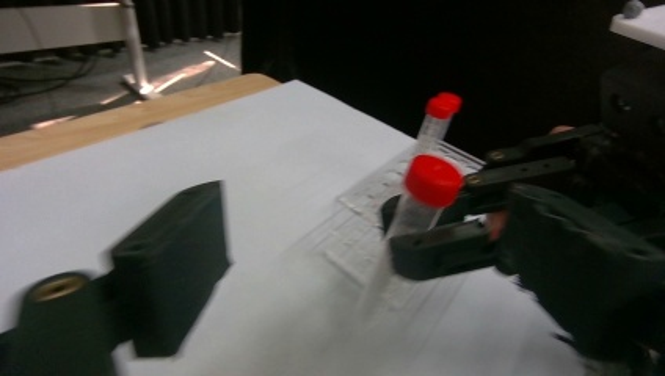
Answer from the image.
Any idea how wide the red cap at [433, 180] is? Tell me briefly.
Close to 2.0 centimetres.
